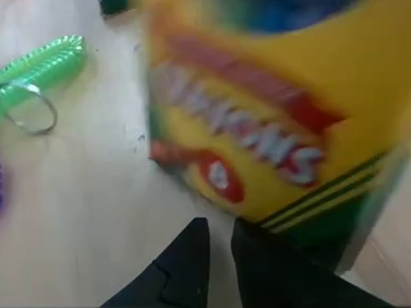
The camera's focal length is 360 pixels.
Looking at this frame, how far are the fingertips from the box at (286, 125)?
Something like 4.8 cm.

